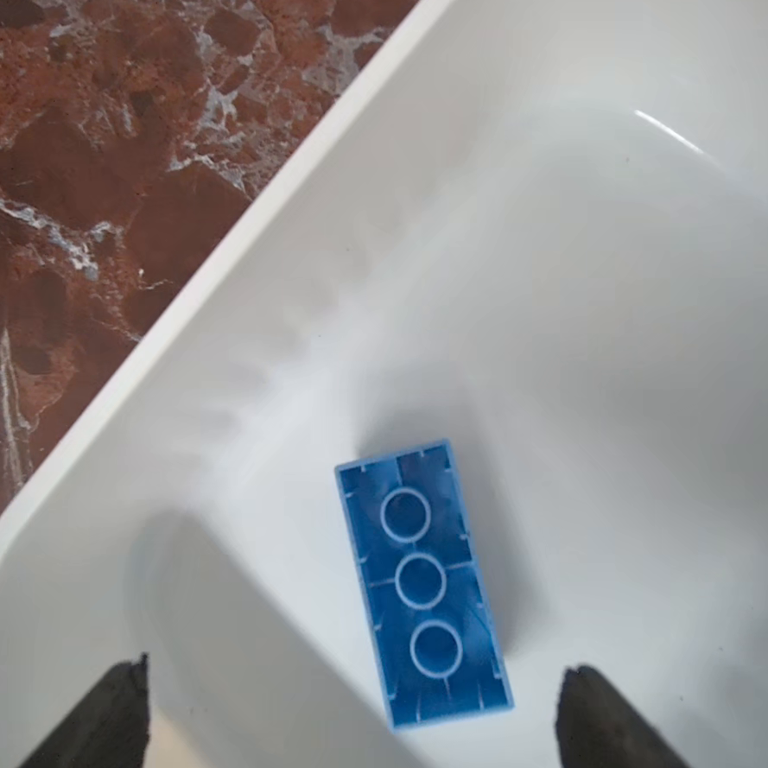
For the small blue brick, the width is 1.2 inches.
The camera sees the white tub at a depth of 6.7 inches.
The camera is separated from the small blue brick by 6.1 inches.
